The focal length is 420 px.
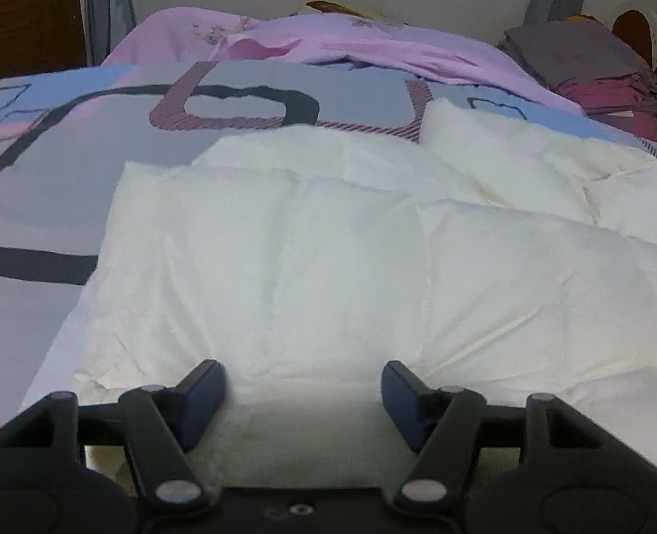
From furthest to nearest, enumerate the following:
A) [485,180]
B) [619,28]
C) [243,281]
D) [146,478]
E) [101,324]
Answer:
[619,28] → [485,180] → [243,281] → [101,324] → [146,478]

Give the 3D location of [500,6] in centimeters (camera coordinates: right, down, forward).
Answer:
(73.9, -109.3, 139.8)

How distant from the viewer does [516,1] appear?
1381 mm

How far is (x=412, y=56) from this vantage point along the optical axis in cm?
52.9

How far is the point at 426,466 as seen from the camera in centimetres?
6.8

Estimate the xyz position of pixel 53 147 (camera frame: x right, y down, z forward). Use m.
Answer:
(-0.218, -0.097, 0.271)

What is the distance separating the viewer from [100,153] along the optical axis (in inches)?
10.61

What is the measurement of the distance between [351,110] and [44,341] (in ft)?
0.967

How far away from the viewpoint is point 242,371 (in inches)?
5.38

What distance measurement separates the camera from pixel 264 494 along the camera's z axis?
5.9 centimetres

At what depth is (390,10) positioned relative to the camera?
4.660 ft

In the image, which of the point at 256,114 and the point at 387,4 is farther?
the point at 387,4

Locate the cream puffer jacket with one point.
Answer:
[369, 275]

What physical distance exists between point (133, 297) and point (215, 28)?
87.4 cm

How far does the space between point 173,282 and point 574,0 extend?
6.457 feet

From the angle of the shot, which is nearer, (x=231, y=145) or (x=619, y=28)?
(x=231, y=145)

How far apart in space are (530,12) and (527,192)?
1.727 metres

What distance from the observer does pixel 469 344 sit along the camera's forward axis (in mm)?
158
